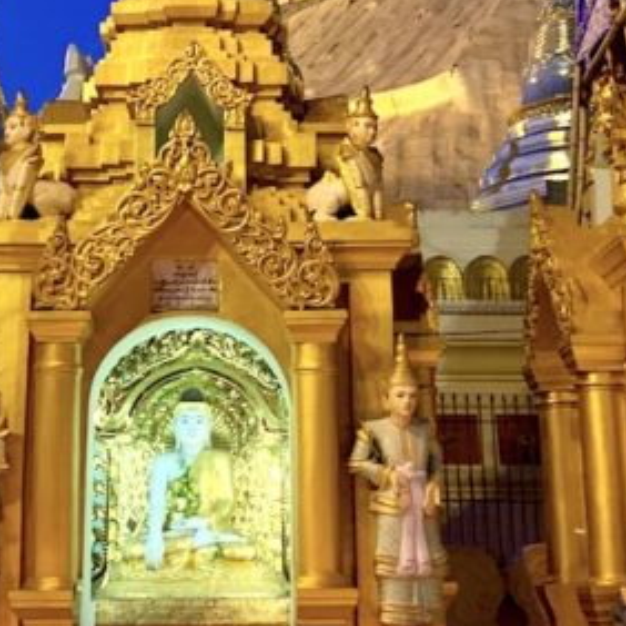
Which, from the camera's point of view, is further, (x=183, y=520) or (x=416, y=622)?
(x=183, y=520)

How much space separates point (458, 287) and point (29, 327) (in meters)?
6.92

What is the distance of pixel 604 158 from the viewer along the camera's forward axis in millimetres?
11441

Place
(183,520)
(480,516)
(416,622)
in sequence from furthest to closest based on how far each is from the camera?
(480,516), (183,520), (416,622)

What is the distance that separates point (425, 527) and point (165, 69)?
14.8 feet

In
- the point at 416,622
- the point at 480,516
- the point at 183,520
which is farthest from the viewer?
the point at 480,516

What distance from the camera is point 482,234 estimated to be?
16.3 metres

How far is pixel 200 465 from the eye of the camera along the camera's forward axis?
37.3ft

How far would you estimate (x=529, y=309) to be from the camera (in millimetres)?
12010

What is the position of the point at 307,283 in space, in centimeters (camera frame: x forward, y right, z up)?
(990, -4, 22)

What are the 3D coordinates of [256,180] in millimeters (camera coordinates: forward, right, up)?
(11560, -480, 1118)

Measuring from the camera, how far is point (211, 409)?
1155 cm

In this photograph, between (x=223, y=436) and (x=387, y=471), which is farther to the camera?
(x=223, y=436)

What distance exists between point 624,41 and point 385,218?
286 centimetres

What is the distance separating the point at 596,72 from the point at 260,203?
3.79 metres

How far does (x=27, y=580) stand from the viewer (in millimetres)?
9585

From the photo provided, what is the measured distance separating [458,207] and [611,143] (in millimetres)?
12050

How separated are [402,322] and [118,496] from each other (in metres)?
2.77

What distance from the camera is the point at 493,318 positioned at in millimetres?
15131

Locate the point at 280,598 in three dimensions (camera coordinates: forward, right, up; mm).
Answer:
(10728, -253, -2214)

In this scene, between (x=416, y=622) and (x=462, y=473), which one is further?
(x=462, y=473)

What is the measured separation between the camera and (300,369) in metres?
9.88

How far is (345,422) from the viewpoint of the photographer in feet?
33.6
